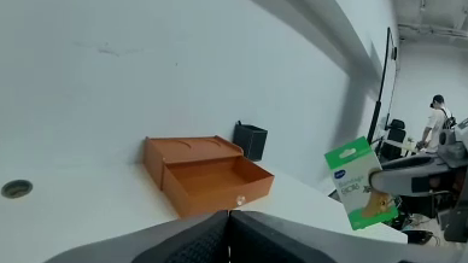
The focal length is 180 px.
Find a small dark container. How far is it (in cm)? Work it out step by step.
Pixel: (249, 136)
Edge pixels: (233, 138), (264, 145)
Apparent span = sqrt((264 - 233)^2 + (145 - 138)^2) = 32 px
Real span: about 15.0 cm
Distance = focal length * real span / apparent span = 180 * 15.0 / 32 = 84.4 cm
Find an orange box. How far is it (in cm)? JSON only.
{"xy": [204, 175], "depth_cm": 61.9}
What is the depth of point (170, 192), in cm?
45.9
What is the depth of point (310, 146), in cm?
150.7
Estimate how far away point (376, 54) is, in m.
1.767
